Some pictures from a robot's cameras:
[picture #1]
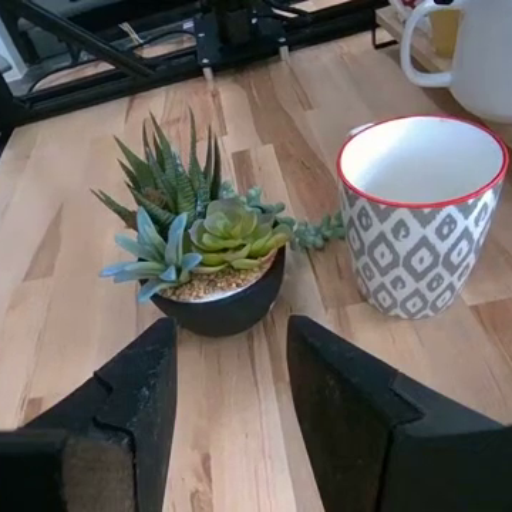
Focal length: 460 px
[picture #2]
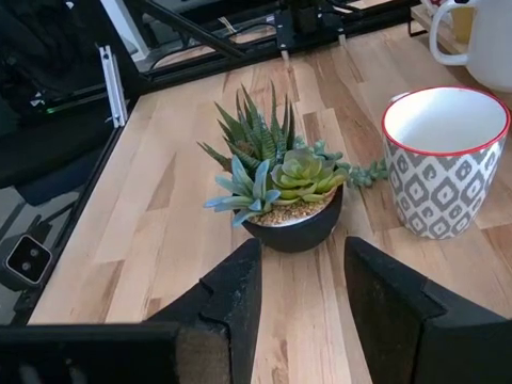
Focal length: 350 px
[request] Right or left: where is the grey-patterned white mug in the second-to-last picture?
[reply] Right.
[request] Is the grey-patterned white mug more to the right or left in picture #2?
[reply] Right.
